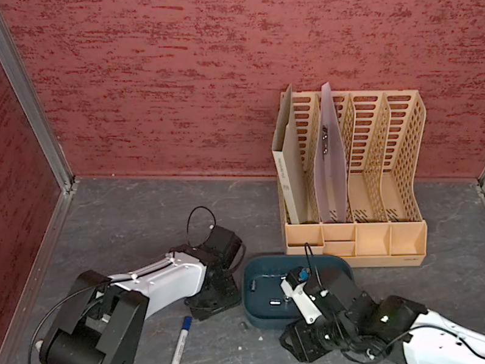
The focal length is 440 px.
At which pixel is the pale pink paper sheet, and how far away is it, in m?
(329, 187), 1.212 m
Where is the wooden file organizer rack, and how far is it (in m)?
(385, 226), 1.032 m
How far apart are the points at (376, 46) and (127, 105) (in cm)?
59.8
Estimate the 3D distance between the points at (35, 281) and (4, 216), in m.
0.18
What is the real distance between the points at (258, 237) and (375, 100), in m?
0.43
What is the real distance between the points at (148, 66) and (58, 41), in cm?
19.4
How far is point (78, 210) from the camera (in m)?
1.16
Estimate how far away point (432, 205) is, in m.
1.19
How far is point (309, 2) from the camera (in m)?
0.88
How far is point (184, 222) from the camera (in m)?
1.14
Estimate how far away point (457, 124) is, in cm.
113.1
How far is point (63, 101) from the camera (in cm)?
107.7
